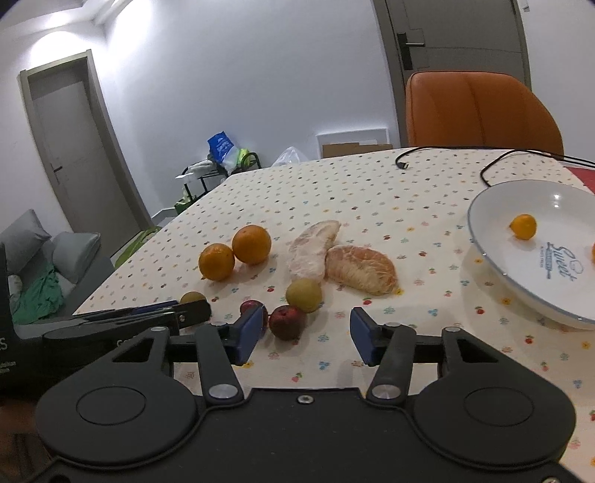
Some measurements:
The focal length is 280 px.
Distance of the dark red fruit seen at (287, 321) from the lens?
18.9 centimetres
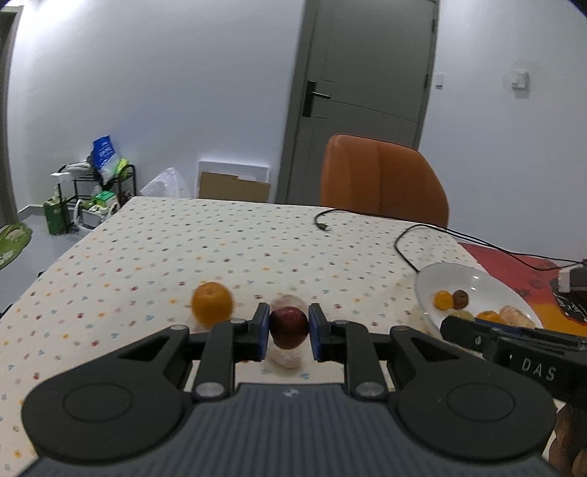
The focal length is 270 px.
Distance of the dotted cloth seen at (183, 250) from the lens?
35.3 centimetres
